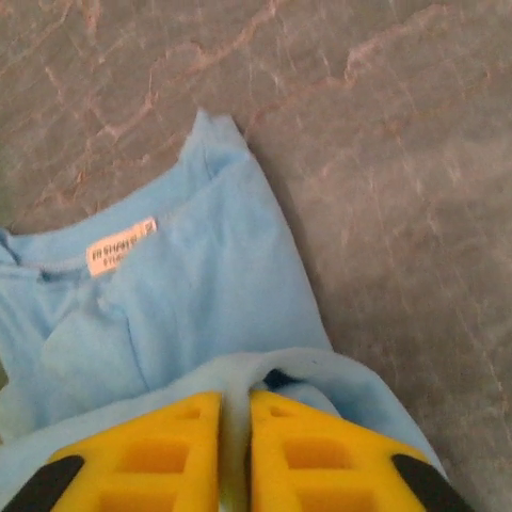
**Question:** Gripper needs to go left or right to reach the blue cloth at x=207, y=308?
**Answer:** left

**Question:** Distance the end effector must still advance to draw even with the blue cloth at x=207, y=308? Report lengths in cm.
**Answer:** about 8 centimeters

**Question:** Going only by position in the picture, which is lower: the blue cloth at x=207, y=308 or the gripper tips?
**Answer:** the gripper tips

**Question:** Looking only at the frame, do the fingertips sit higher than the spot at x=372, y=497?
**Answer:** yes

